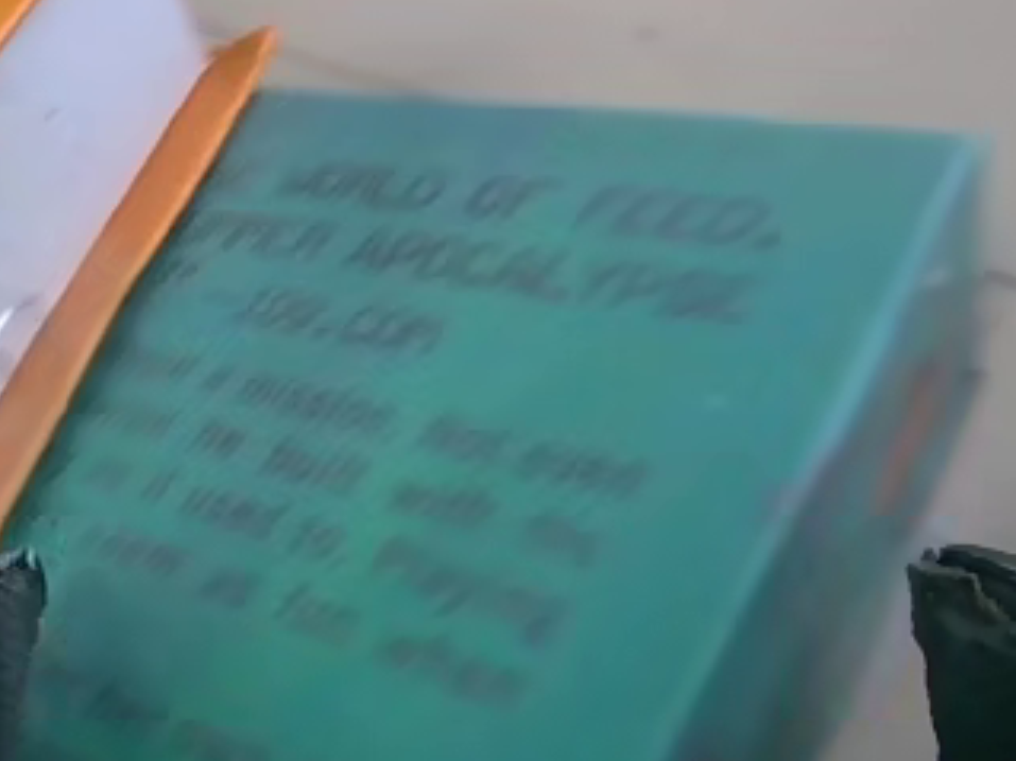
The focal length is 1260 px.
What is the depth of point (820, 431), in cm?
8.5
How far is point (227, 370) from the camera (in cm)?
11.6
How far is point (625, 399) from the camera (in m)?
0.10
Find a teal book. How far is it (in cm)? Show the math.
Location: (469, 511)
Edge pixels: (46, 625), (821, 740)
Apparent size = √((821 − 46)² + (740 − 625)²) = 783 px
Physical size ≈ 6.2 cm
Depth = focal length × physical size / apparent size = 1260 × 6.2 / 783 = 10.0 cm
